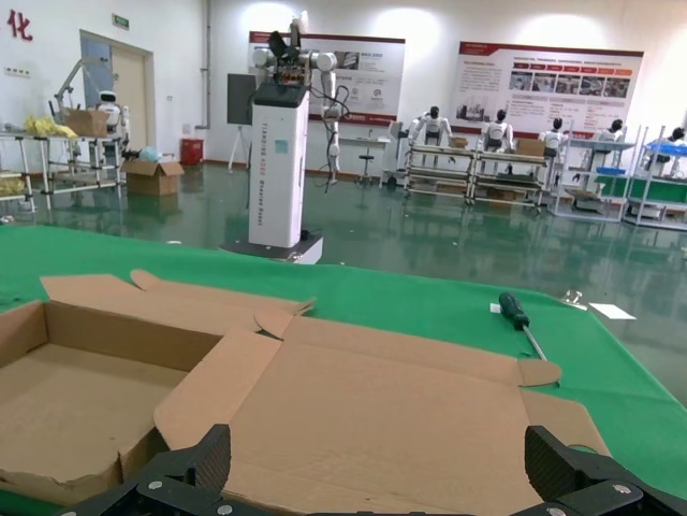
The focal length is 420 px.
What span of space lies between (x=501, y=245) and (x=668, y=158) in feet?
8.969

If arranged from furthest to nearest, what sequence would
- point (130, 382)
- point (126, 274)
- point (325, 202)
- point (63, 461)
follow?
1. point (325, 202)
2. point (126, 274)
3. point (130, 382)
4. point (63, 461)

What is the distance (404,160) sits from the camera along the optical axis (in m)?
6.245

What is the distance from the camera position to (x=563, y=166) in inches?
215.20

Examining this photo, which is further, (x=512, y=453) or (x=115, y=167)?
(x=115, y=167)

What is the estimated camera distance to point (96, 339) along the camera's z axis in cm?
48.0

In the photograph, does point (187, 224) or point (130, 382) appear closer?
point (130, 382)

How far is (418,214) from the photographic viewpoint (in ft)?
16.411

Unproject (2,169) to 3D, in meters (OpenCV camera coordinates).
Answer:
(-3.464, -0.919, 4.196)

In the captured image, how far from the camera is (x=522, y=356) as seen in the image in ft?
1.835

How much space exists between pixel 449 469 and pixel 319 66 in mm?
2710

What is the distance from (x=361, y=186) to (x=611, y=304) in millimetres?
4089

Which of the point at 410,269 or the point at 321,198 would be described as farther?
the point at 321,198

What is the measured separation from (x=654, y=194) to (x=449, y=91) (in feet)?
9.839

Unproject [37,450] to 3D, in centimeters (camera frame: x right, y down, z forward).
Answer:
(-24.7, 15.2, 33.2)

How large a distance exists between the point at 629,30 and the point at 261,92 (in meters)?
5.670

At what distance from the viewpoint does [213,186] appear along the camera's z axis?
5800mm

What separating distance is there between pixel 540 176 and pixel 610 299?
3.138 metres

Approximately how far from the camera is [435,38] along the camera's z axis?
19.739ft

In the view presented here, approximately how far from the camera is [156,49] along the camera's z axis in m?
6.082

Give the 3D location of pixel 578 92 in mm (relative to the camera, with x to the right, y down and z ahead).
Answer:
(3255, -2345, 5837)

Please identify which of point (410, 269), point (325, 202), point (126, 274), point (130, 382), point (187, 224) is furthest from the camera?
point (325, 202)

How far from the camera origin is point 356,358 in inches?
18.64
